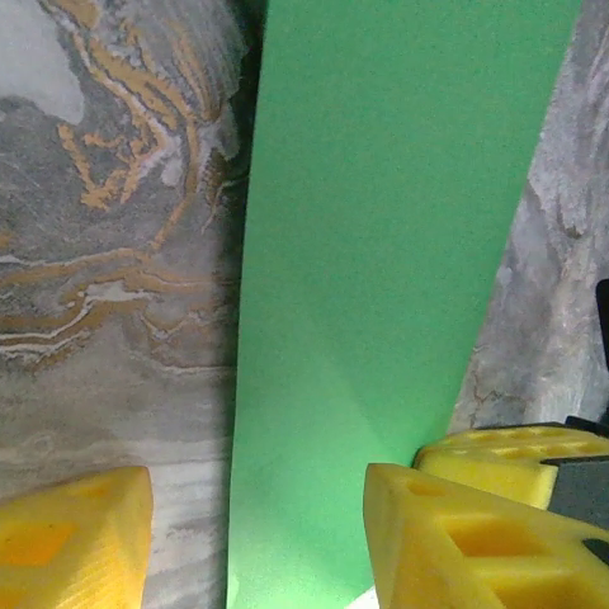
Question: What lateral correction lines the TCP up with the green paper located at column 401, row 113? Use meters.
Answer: Right 0.032 m.

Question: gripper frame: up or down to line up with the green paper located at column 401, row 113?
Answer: Up.

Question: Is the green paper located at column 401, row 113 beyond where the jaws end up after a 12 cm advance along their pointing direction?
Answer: No.

